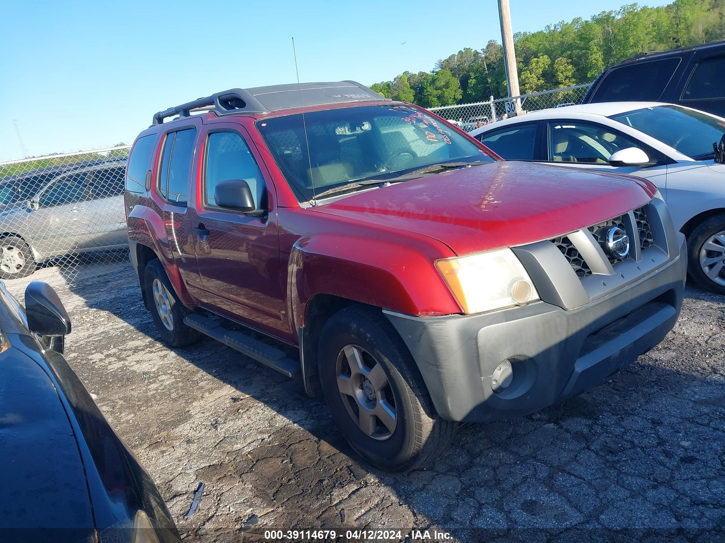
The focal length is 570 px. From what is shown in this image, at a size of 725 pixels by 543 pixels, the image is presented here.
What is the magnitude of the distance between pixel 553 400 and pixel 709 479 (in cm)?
76

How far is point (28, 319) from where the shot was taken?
256 cm

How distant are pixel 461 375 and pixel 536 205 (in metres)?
0.87

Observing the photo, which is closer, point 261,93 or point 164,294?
point 261,93

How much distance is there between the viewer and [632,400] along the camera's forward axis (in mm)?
3219

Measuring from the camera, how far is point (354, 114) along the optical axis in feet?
12.6

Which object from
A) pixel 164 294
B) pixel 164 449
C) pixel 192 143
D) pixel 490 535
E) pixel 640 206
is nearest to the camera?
pixel 490 535

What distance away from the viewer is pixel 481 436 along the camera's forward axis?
3107 millimetres

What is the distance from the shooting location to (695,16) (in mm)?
66500

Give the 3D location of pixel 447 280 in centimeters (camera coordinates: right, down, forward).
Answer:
(35, 4, 232)

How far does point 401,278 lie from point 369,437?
3.11 feet

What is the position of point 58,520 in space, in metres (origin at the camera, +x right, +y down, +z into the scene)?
(-0.76, 0.63, 1.42)

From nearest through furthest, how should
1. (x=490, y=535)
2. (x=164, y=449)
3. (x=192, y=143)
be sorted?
1. (x=490, y=535)
2. (x=164, y=449)
3. (x=192, y=143)

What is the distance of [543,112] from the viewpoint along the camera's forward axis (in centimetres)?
575

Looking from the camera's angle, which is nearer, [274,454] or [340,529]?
[340,529]

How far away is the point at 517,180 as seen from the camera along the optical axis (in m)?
3.08

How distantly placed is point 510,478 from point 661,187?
3.16 meters

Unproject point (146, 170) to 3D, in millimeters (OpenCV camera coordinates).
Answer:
(-1950, -912, 5125)

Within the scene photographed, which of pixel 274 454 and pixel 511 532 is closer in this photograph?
pixel 511 532

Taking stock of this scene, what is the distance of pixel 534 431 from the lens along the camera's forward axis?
10.0 ft

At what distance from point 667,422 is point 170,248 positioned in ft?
12.2

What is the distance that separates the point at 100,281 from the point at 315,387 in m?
7.14

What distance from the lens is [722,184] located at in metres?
4.40
